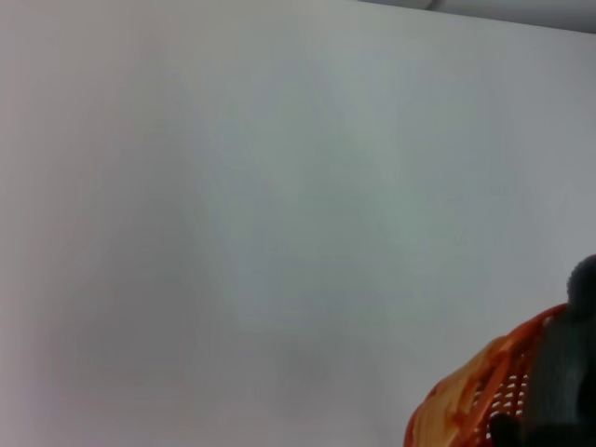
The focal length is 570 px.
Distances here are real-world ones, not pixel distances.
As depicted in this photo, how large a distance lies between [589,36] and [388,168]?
20.5 cm

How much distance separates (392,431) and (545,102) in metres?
0.24

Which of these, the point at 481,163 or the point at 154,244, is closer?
the point at 154,244

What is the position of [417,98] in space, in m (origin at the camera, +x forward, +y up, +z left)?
(0.363, 0.084, -0.076)

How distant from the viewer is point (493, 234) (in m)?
0.36

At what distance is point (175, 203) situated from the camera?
30.3 cm

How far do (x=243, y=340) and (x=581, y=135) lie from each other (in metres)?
0.28

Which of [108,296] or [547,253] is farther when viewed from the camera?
[547,253]

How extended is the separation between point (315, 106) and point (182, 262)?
12.2 cm

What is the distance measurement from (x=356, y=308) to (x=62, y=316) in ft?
0.51

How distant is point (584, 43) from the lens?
1.380ft

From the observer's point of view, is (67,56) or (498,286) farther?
(498,286)

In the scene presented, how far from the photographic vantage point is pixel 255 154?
0.32m

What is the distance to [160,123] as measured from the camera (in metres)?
0.31

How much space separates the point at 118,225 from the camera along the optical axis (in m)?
0.29

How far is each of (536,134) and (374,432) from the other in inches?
8.87

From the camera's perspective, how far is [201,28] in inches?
12.86

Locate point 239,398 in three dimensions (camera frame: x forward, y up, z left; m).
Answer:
(0.295, -0.087, 0.030)

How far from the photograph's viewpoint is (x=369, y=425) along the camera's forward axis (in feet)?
1.03

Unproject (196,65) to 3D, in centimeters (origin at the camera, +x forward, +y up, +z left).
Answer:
(32.1, 9.2, 5.6)

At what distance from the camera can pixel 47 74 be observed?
295 millimetres
